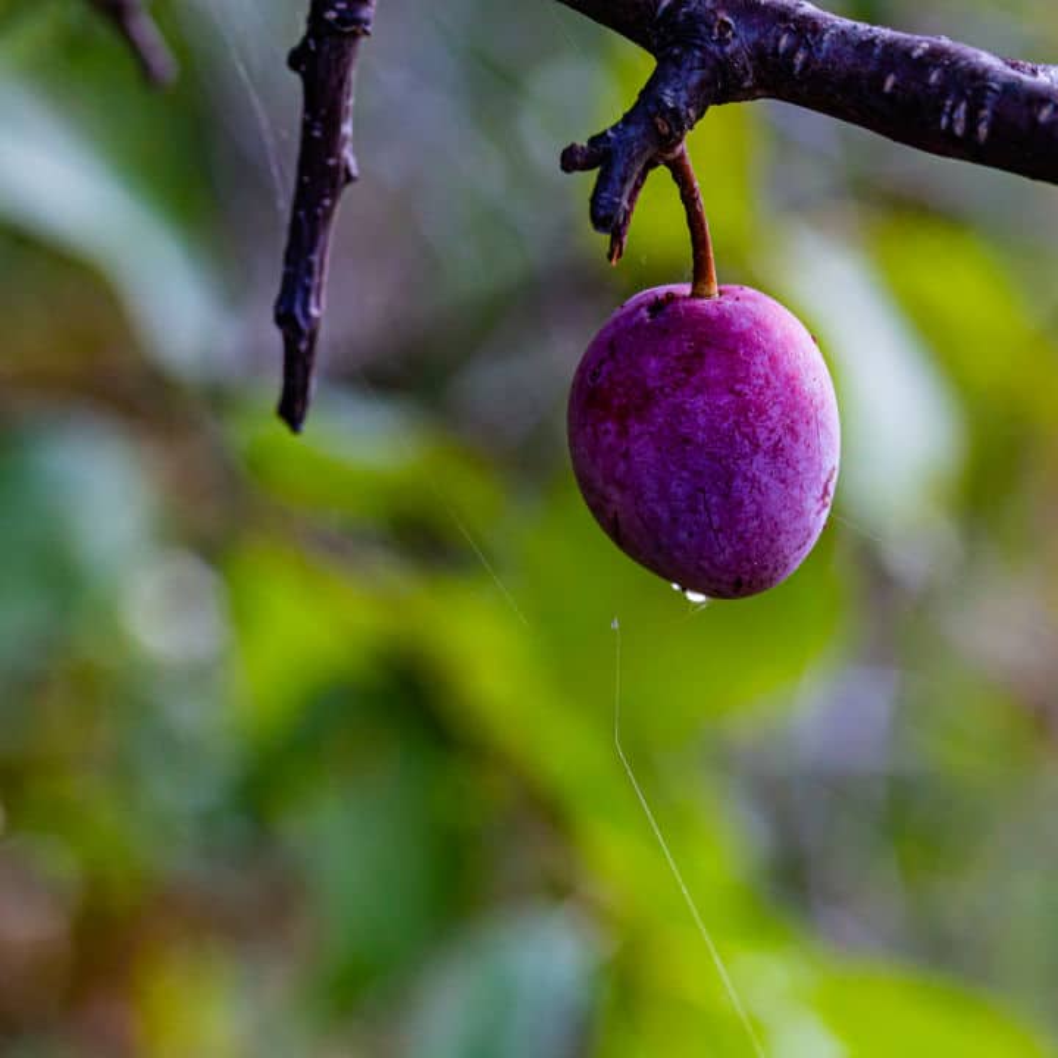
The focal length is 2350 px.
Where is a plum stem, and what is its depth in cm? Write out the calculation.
Position in the image: (695, 225)
Edges: (681, 143), (710, 297)
Size in the image = √((710 − 681)² + (297 − 143)²) = 157 px
Physical size ≈ 1.7 cm
Distance from the camera = focal length × physical size / size in the image = 2350 × 1.7 / 157 = 25.4 cm
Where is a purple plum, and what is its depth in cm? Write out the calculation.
Position in the image: (707, 438)
Edges: (669, 288), (748, 594)
Size in the image = √((748 − 669)² + (594 − 288)²) = 316 px
Physical size ≈ 3.4 cm
Distance from the camera = focal length × physical size / size in the image = 2350 × 3.4 / 316 = 25.3 cm
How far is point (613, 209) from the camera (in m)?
0.201
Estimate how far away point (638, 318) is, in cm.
25.4
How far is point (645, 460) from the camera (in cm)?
25.0
